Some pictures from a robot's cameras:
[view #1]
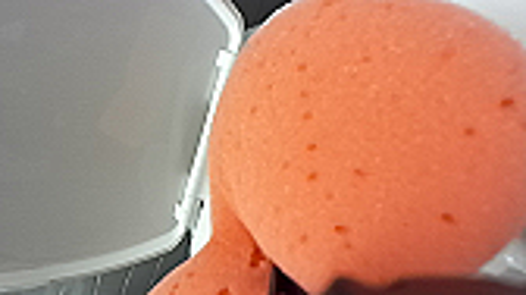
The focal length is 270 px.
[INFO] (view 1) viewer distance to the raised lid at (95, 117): 26 centimeters.
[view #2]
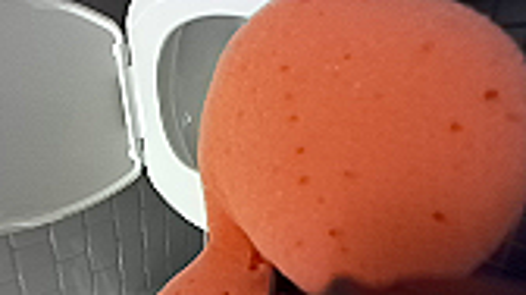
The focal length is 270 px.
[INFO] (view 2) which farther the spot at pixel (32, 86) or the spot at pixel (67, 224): The spot at pixel (67, 224).
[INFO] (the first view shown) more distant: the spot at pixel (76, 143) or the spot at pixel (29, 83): The spot at pixel (76, 143).
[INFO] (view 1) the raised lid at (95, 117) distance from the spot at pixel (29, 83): 6 centimeters.
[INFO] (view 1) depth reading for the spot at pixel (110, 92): 26 centimeters.
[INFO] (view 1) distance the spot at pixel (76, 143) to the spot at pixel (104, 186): 5 centimeters.
